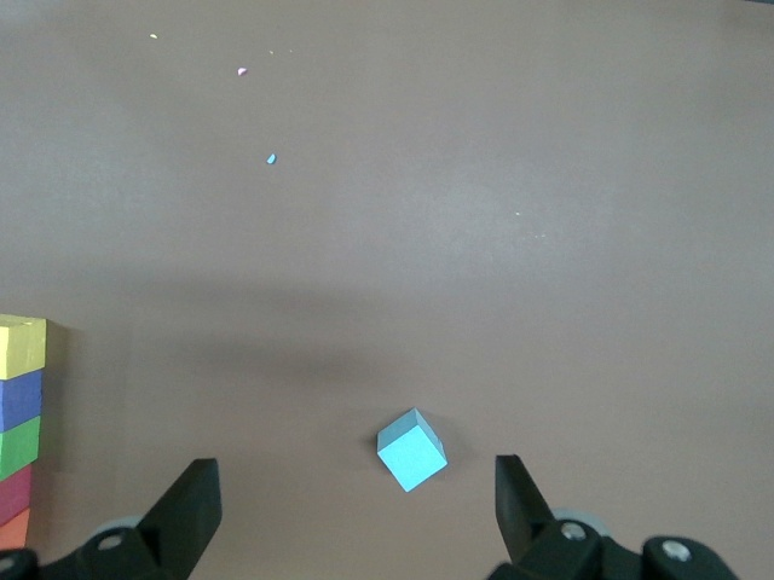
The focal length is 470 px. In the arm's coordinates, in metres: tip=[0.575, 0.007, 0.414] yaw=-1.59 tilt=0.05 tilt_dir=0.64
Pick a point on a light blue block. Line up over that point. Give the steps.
Light blue block: at (409, 447)
Going straight down, the gripper lands at: (388, 314)
Gap right in the image ≈ 0.023 m
Gap up in the image ≈ -0.145 m
Image right, in the arm's axes = (cos(yaw), sin(yaw)) = (cos(-1.59), sin(-1.59)) = (-0.019, -1.000)
Image up, in the arm's axes = (-sin(yaw), cos(yaw)) = (1.000, -0.019)
Move = gap right × image right + gap up × image up = 0.023 × (-0.019, -1.000) + (-0.145) × (1.000, -0.019) = (-0.145, -0.020) m
Goal = tip + move = (0.575, 0.007) + (-0.145, -0.020) = (0.430, -0.013) m
Distance to move = √((-0.145)² + (-0.020)²) = 0.146 m
Lined up already (within 0.02 m)? 0.146 ≥ 0.02, so no
